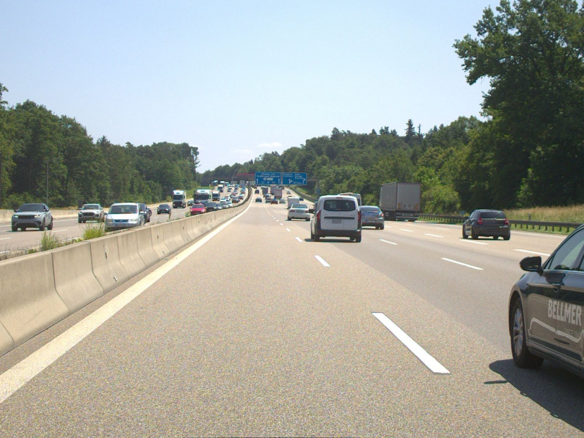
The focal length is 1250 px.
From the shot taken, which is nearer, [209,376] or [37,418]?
[37,418]

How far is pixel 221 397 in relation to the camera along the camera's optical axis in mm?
9577

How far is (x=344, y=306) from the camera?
1780cm

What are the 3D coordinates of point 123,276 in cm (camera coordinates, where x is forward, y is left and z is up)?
(2066, 279, -95)

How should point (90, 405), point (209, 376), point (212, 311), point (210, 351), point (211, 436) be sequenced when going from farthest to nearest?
point (212, 311) → point (210, 351) → point (209, 376) → point (90, 405) → point (211, 436)

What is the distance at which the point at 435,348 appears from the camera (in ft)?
42.6

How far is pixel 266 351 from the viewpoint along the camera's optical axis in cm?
1255

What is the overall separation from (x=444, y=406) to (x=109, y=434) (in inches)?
107

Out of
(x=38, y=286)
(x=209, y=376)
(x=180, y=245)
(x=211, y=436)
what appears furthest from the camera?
(x=180, y=245)

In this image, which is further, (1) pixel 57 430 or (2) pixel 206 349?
(2) pixel 206 349

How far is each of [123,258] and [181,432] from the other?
45.8 feet

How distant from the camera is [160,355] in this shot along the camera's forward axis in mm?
11991

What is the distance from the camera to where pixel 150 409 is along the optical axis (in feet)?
29.4

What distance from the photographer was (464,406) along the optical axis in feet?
30.5

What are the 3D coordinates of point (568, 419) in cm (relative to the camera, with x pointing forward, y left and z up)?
(883, -194, -140)

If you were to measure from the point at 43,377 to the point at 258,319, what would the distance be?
548 cm

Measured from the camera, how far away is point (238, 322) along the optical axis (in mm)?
15300

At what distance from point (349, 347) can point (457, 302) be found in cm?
643

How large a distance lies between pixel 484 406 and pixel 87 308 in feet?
27.1

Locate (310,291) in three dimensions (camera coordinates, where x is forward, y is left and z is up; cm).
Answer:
(2064, -30, -119)

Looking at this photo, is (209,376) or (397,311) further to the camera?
(397,311)

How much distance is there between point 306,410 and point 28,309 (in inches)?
203

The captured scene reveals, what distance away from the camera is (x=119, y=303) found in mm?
17476
